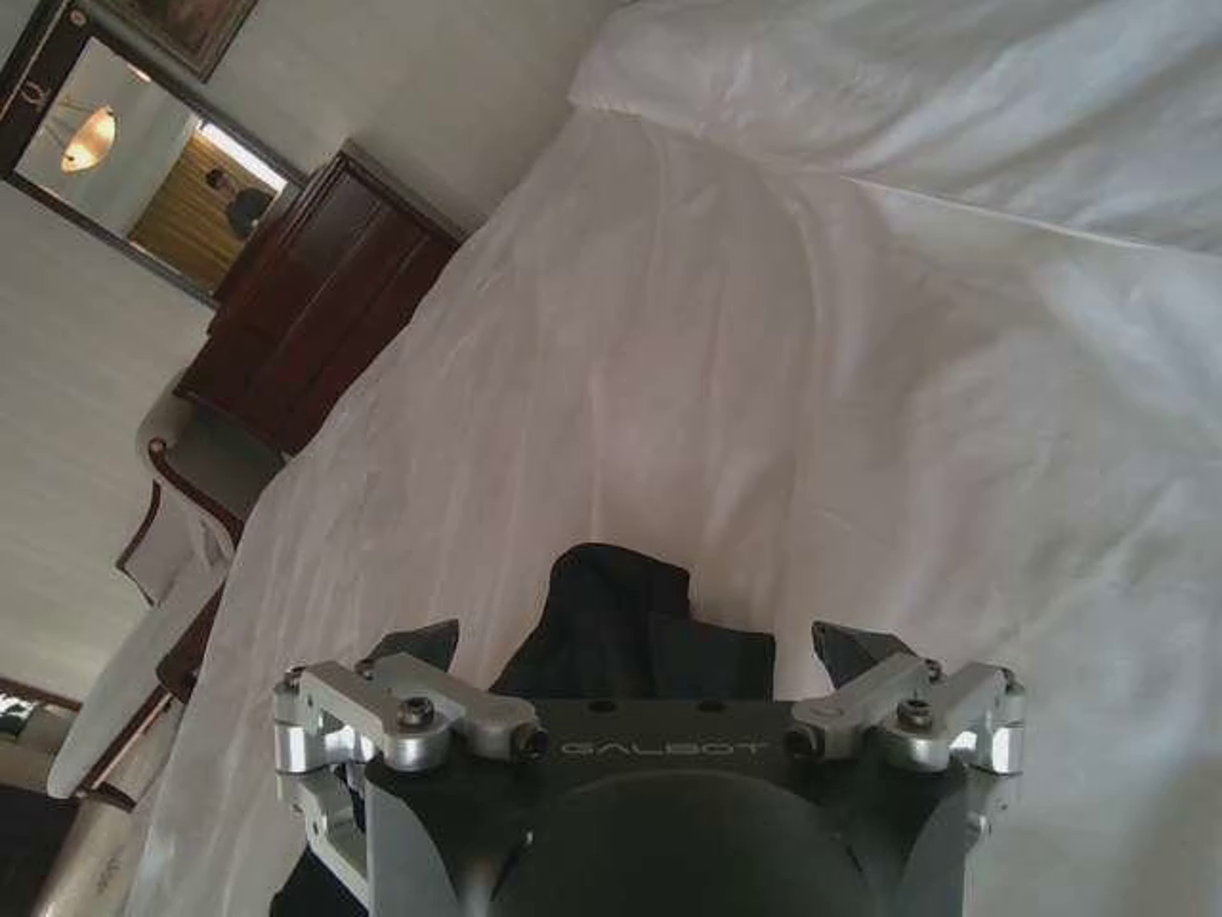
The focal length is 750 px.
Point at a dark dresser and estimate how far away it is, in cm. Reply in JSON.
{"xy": [327, 287], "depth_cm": 287.5}
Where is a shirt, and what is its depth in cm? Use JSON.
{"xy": [640, 619], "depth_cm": 46.1}
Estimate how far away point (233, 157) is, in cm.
297.3
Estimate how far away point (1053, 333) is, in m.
0.35
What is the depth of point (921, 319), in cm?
41.7
